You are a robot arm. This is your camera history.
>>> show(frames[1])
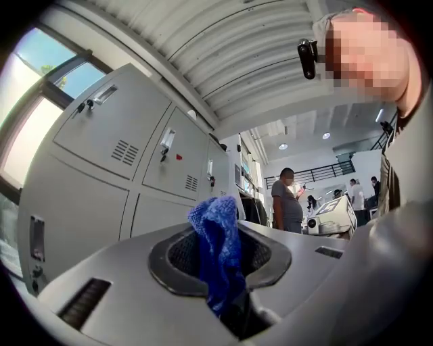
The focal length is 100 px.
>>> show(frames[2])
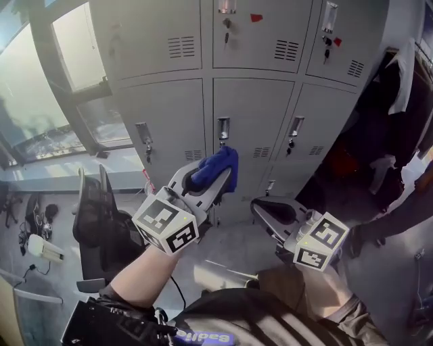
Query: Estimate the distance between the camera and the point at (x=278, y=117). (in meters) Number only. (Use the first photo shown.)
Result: 1.26
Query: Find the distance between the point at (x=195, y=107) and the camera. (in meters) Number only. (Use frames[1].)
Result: 1.31
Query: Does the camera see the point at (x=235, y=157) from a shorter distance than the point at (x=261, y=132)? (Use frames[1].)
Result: yes
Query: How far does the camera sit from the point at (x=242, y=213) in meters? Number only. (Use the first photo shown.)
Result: 1.19
